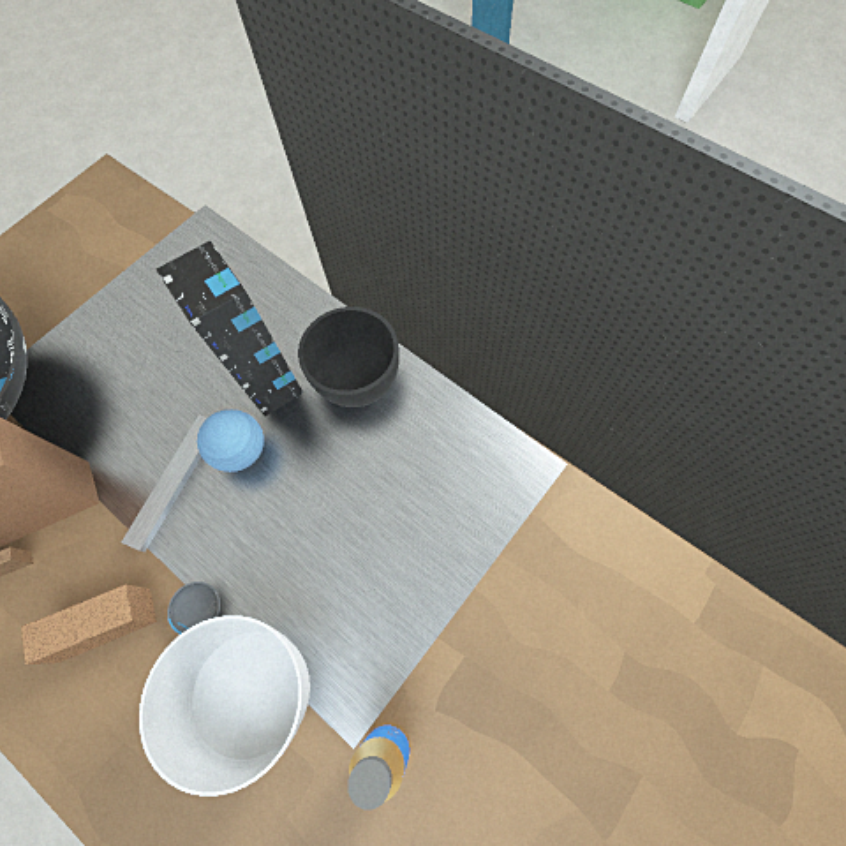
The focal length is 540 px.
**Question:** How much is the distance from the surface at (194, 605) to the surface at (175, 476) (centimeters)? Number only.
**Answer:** 14

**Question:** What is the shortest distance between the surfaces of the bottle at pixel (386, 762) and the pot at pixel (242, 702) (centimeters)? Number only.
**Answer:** 5

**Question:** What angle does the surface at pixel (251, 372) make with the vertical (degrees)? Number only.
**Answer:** 0

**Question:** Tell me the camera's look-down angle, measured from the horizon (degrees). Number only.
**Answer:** 68

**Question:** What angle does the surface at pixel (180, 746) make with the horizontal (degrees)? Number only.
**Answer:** 81

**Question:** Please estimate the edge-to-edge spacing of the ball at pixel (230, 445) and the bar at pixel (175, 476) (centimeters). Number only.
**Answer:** 1

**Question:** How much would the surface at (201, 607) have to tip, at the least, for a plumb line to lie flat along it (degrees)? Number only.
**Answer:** 90

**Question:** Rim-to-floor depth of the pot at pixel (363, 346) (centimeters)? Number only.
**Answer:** 5

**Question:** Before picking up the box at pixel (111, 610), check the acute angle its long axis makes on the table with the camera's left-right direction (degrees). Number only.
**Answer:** 22

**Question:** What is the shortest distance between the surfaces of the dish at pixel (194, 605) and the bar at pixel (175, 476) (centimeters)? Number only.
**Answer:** 6

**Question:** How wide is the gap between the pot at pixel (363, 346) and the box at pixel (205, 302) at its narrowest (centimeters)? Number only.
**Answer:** 1

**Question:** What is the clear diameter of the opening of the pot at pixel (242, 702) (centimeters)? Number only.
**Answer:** 13

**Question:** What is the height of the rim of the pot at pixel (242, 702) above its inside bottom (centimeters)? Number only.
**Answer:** 7

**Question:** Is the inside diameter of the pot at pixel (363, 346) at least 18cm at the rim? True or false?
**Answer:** false

